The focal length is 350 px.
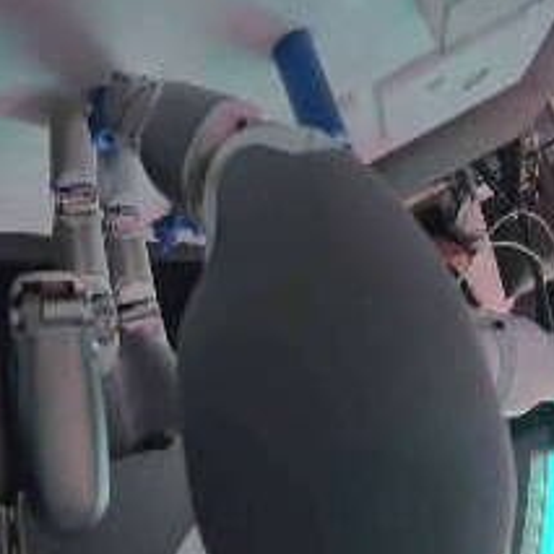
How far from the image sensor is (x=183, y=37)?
0.11m

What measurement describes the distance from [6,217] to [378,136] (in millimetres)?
286

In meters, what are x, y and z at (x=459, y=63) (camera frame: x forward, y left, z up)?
(0.204, -0.126, 0.108)

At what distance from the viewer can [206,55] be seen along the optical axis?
12.6 centimetres

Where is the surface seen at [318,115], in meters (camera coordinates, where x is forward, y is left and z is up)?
(0.114, -0.015, 0.043)

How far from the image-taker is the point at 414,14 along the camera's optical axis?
6.00 inches

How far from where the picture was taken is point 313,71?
4.58 inches

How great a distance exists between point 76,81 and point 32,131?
32 mm

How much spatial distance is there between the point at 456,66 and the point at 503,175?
833 mm

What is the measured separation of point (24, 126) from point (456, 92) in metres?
0.29

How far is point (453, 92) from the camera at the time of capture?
25.1cm

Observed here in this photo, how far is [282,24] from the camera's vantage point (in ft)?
0.42

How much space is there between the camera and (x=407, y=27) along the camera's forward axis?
0.16 m

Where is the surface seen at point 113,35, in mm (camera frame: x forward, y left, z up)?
(95, 52, 65)

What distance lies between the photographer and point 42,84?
0.10 m

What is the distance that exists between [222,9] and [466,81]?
0.22 m

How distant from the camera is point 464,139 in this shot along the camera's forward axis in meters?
0.46
